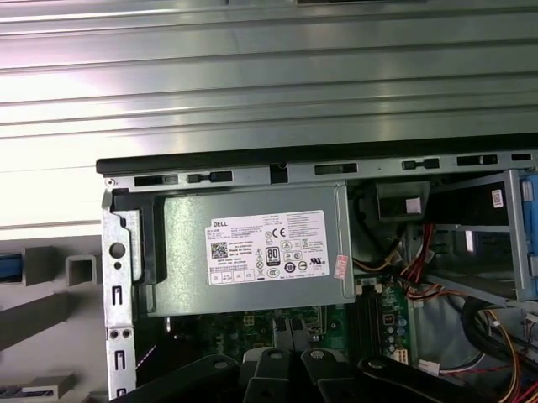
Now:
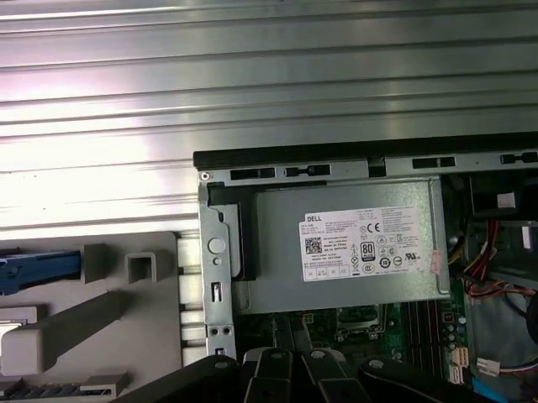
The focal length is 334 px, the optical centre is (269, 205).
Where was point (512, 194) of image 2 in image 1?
[418, 199]
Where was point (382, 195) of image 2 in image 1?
[287, 200]
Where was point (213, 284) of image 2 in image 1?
[114, 288]
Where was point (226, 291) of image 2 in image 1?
[127, 295]
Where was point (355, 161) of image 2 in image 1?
[257, 168]
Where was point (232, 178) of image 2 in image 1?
[136, 184]
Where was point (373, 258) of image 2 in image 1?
[278, 262]
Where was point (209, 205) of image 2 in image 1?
[112, 211]
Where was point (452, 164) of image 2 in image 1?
[354, 170]
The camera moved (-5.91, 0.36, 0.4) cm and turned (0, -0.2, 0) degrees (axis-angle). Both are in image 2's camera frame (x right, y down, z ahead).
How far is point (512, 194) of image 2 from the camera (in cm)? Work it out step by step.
In image 1: (418, 199)
Lens distortion: small
Corrected for the turn = (418, 199) rotated by (0, 0.2, 0) degrees = (419, 199)
Disparity in x = 419 − 512 = -93 px
Pixels from centre = 419 − 269 = 150 px
Depth = (focal length × move right − pixels from centre × move ahead) / disparity = (334 × (-5.91) − 150 × 0.4) / (-93) = (-1973.94 − 60) / (-93) = -2033.94 / (-93) = 21.9 cm
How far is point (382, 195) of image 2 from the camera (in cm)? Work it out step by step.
In image 1: (287, 200)
Lens distortion: small
Corrected for the turn = (287, 200) rotated by (0, 0.2, 0) degrees = (288, 200)
Disparity in x = 288 − 382 = -94 px
Pixels from centre = 288 − 269 = 19 px
Depth = (focal length × move right − pixels from centre × move ahead) / disparity = (334 × (-5.91) − 19 × 0.4) / (-94) = (-1973.94 − 7.6) / (-94) = -1981.54 / (-94) = 21.1 cm
